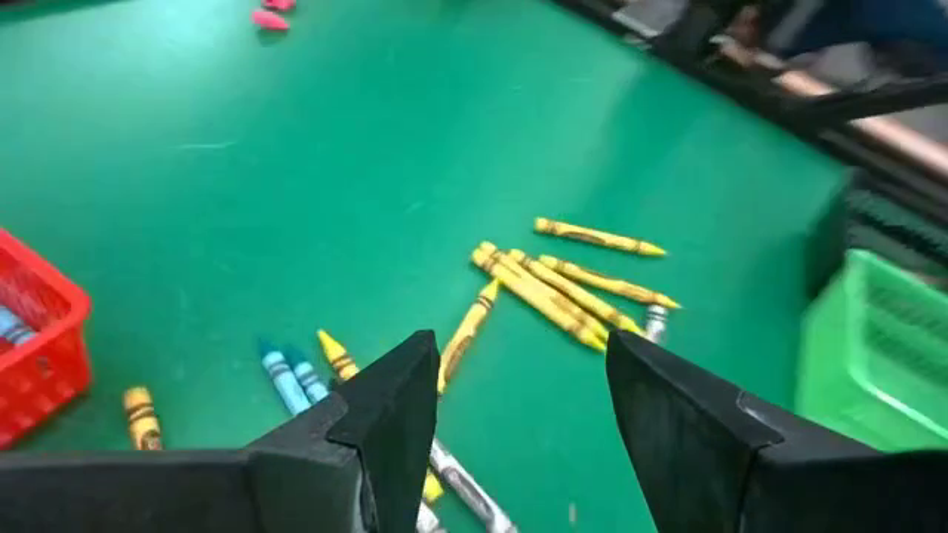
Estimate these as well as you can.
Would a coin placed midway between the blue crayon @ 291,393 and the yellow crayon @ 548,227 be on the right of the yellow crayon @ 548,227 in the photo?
no

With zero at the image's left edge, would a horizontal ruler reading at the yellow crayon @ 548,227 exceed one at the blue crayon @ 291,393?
yes

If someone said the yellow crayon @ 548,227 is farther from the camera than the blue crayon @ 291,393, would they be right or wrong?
right

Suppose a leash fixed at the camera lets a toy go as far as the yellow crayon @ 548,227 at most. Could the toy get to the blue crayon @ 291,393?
yes

